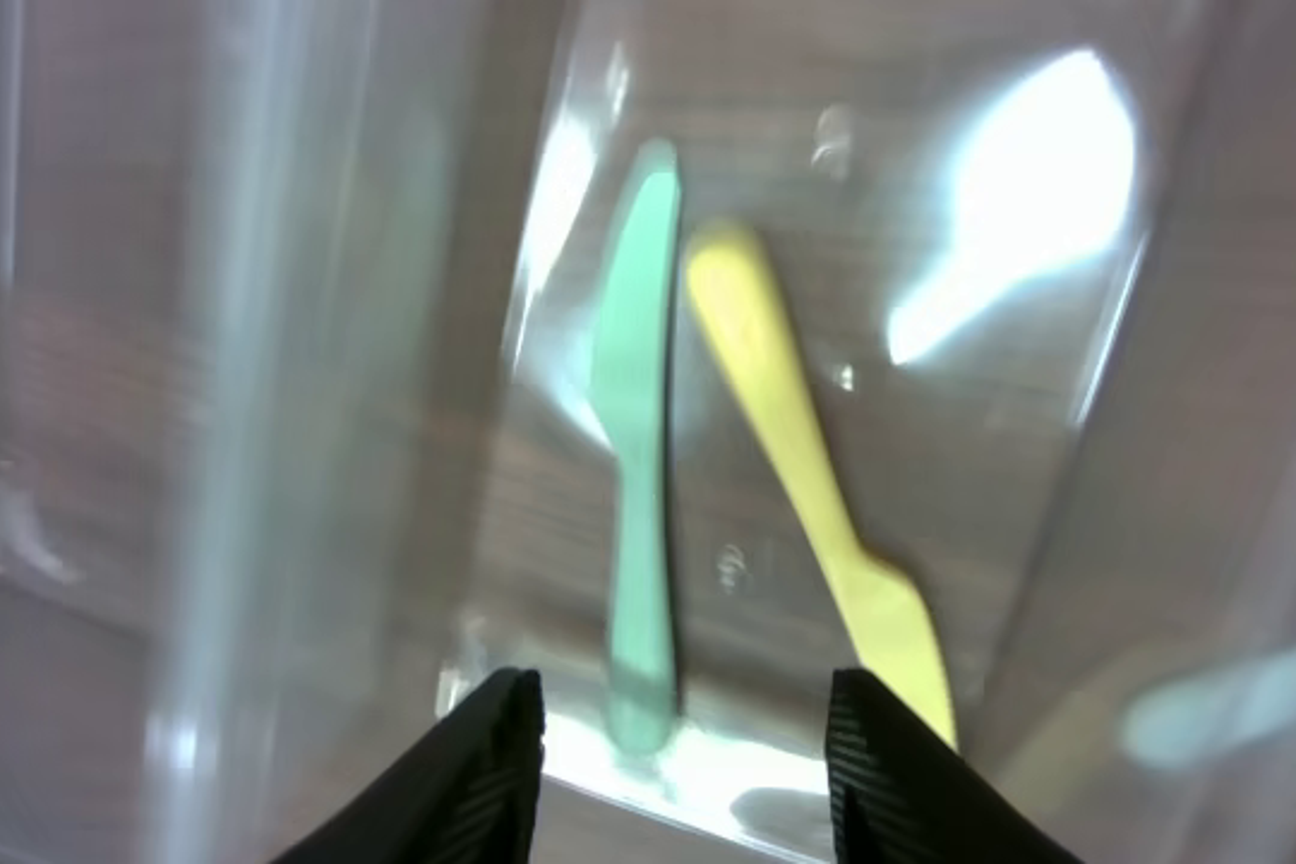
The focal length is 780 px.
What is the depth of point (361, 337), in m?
0.246
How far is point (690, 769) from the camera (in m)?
0.246
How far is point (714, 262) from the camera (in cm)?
21.0
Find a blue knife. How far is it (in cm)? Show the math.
Pixel: (637, 433)
Opposite edges: (635, 183), (635, 759)
Size in pixels = 759 - 183 = 576 px
True size ~ 17.7 cm
Distance from the camera = focal length * true size / size in pixels = 780 * 17.7 / 576 = 24.0 cm
